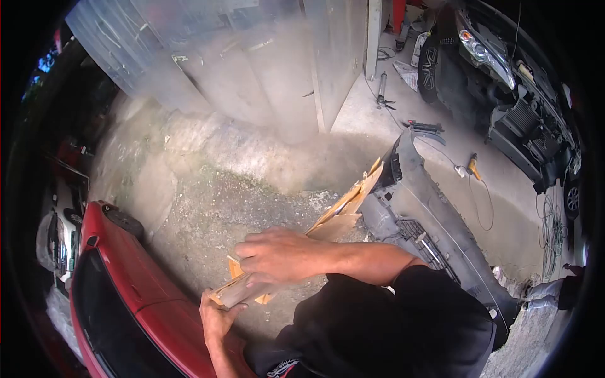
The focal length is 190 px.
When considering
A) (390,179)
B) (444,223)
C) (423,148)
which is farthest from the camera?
(423,148)

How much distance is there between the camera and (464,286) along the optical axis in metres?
0.984

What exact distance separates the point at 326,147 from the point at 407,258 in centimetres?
144.4

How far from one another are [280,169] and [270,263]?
4.922 feet

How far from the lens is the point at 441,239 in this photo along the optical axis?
4.058 feet

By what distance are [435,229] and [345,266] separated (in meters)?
1.414

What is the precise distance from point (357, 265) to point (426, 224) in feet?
4.317

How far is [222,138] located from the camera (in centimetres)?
197.4

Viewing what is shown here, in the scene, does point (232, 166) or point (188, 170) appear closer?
point (232, 166)

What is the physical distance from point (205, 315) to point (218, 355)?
4.25 inches

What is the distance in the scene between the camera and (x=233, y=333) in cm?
128.1

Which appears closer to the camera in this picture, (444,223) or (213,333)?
(213,333)

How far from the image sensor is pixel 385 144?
5.046ft

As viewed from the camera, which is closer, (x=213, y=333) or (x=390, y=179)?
(x=213, y=333)

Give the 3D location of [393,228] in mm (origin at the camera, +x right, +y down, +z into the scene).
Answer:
(719, 238, 1342)

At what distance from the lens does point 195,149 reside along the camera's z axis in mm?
2085

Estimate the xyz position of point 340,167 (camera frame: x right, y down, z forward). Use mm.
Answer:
(339, -242, 1569)

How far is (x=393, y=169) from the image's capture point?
863 millimetres

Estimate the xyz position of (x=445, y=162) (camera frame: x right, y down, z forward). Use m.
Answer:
(1.287, -0.303, 1.335)

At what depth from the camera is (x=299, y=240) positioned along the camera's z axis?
0.970 ft

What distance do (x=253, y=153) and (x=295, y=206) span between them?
684 mm

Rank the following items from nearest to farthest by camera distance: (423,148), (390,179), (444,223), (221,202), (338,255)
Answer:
(338,255) → (390,179) → (444,223) → (423,148) → (221,202)

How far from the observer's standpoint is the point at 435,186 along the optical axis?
1.085m
